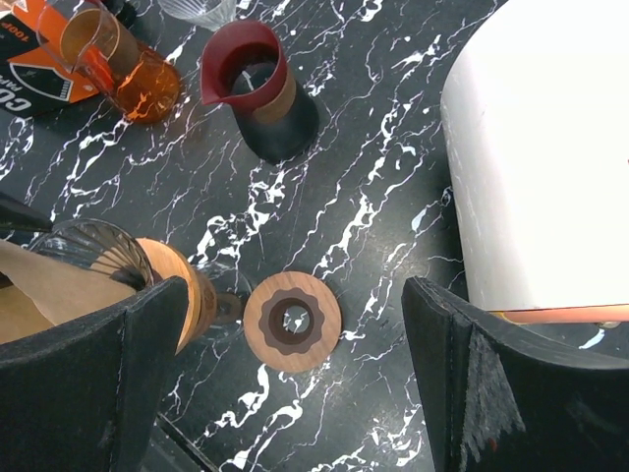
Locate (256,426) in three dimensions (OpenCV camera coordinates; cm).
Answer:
(-6.3, 19.7, 40.7)

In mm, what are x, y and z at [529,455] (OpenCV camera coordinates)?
(39, 40, 70)

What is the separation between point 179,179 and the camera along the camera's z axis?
0.47 m

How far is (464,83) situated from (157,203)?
1.198 feet

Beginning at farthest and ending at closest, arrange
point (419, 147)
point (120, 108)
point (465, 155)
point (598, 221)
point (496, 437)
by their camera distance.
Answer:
point (120, 108), point (419, 147), point (465, 155), point (598, 221), point (496, 437)

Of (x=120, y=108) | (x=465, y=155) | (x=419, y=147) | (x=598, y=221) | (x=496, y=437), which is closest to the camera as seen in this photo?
(x=496, y=437)

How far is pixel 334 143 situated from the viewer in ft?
1.43

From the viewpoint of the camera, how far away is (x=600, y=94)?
0.17 meters

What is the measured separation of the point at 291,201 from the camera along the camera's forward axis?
1.427 feet

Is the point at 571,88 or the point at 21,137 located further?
the point at 21,137

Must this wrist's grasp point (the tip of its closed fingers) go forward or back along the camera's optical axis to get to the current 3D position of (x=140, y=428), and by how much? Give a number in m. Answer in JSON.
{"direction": "back", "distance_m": 0.044}

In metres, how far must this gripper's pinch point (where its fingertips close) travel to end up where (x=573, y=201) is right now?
0.13

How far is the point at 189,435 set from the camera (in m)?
0.42

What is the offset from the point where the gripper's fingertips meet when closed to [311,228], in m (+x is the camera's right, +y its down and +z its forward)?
(0.003, -0.029, 0.277)

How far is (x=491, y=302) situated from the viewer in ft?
0.74

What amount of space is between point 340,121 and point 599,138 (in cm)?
29.9

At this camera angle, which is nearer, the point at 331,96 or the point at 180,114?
the point at 331,96

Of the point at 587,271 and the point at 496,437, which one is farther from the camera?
the point at 587,271

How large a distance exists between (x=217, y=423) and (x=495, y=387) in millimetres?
403

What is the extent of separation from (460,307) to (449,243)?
307 millimetres

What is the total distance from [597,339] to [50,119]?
2.256ft

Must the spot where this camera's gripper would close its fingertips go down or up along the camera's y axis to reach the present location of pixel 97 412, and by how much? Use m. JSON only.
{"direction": "down", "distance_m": 0.021}

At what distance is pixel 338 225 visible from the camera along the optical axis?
0.42 m

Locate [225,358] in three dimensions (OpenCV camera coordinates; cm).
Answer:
(-9.8, 13.0, 42.3)

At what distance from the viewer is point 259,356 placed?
1.275 ft

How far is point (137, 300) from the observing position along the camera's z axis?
0.11 meters

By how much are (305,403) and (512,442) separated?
0.36 meters
